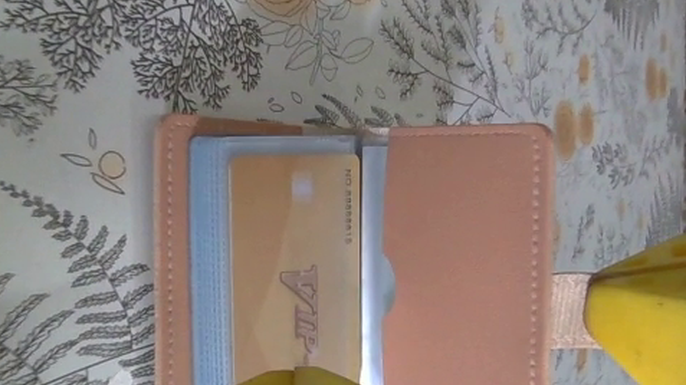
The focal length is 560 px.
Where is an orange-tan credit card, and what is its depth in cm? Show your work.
Position in the image: (295, 203)
Opposite edges: (232, 267), (358, 267)
Size in pixels = 358 − 232 = 126 px
Real size ≈ 3.5 cm
Depth = focal length × real size / size in pixels = 560 × 3.5 / 126 = 15.6 cm
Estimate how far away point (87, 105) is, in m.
0.14
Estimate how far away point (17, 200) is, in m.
0.13
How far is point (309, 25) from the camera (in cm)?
19.7
